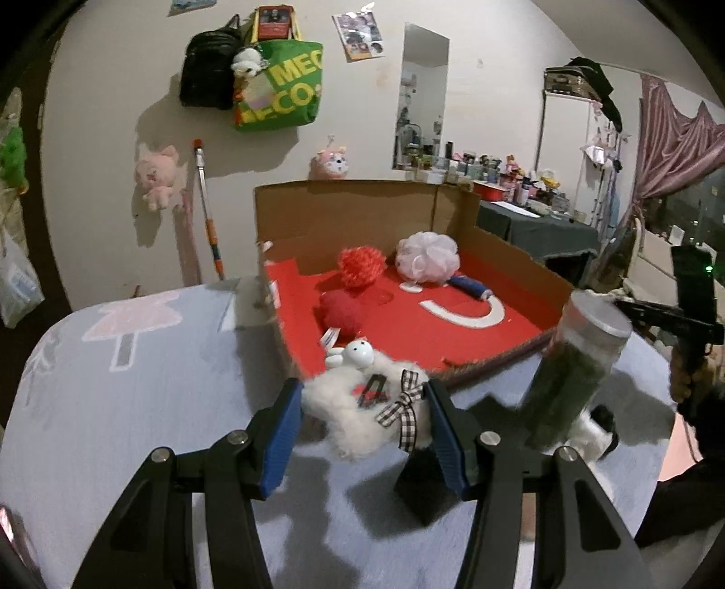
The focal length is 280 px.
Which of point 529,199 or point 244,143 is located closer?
point 244,143

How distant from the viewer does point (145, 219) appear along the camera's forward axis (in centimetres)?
86.0

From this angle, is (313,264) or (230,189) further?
(230,189)

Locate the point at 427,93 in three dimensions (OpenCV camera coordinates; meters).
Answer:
(0.331, -1.138, 1.068)

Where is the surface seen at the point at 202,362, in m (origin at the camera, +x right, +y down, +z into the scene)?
(-0.158, 0.047, 0.237)

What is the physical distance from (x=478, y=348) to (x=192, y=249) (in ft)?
3.868

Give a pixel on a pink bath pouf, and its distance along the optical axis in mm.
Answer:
(427, 255), 383 mm

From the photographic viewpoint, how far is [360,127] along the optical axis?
106.8cm

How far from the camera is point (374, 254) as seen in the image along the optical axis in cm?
35.2

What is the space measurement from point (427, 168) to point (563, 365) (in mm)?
1384

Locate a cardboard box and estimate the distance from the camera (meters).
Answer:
[344, 209], 0.371 meters

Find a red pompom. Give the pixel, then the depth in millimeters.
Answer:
[340, 309], 284 millimeters

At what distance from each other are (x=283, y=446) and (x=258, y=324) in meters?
0.231

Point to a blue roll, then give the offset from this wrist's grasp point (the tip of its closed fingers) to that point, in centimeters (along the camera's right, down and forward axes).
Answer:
[471,286], offset (16.0, -7.6, 25.8)

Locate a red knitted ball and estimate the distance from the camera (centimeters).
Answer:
[360, 267], 33.6 centimeters

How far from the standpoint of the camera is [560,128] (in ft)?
4.260

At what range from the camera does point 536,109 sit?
1350 mm

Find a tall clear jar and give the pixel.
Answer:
(576, 371)

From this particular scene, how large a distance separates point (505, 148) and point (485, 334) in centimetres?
181.7

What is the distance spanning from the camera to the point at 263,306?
32.5 cm

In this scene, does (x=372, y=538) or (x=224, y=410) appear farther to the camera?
(x=224, y=410)

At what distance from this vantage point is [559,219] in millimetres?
1133

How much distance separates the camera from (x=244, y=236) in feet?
3.715
